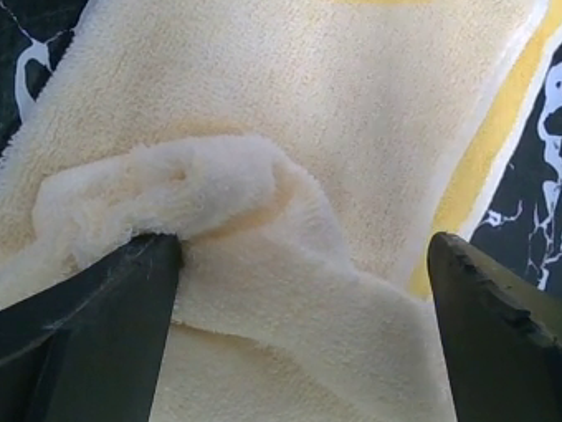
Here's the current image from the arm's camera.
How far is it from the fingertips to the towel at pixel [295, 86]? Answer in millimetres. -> Roughly 43 millimetres.
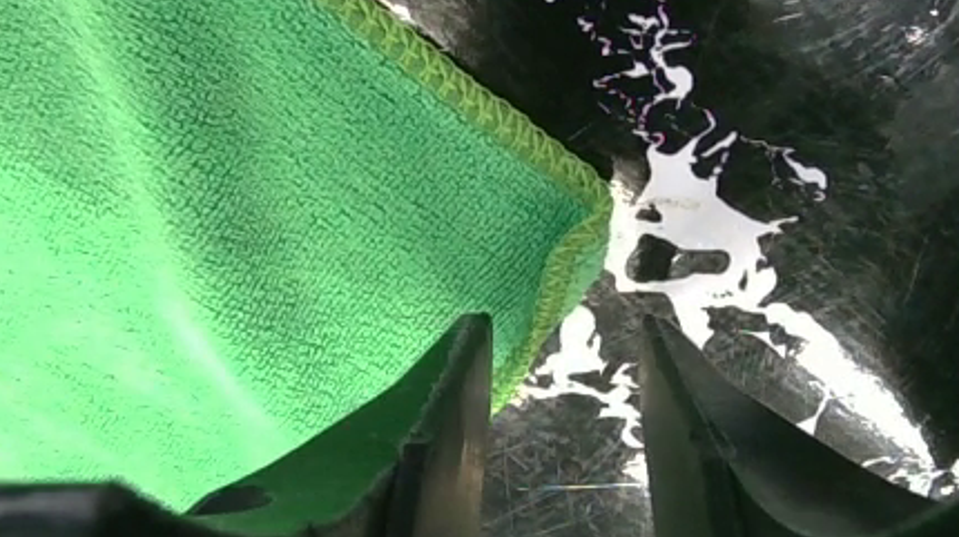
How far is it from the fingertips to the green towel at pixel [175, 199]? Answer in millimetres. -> Roughly 69 millimetres.
